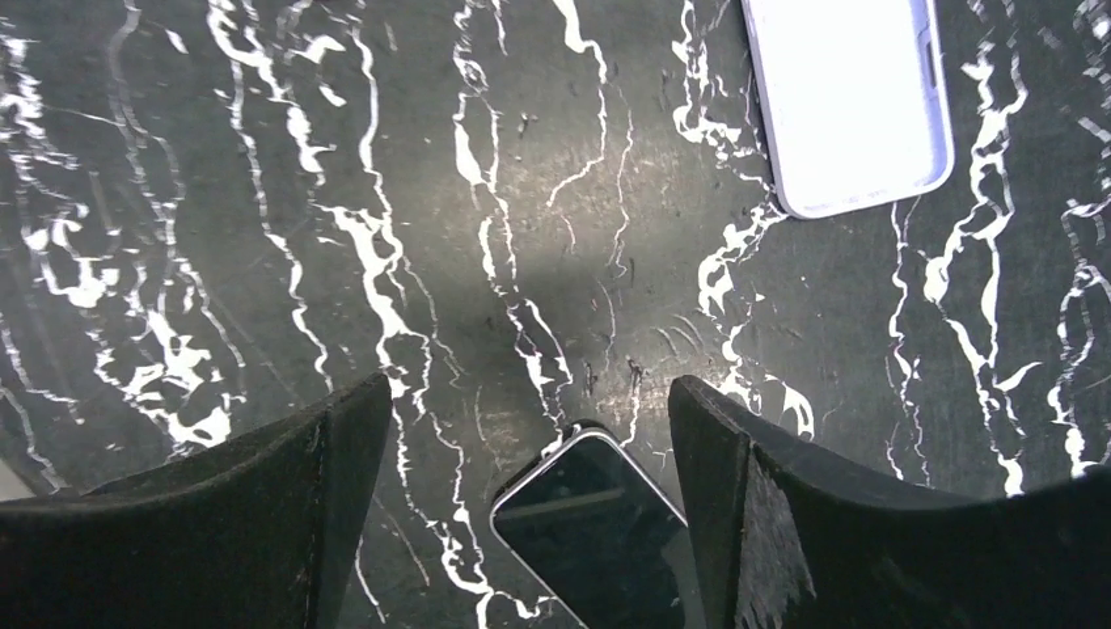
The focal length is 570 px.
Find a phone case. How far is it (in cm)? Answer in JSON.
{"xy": [847, 55], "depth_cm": 25.1}
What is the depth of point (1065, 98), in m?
0.258
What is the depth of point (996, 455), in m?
0.278
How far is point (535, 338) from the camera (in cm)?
26.3
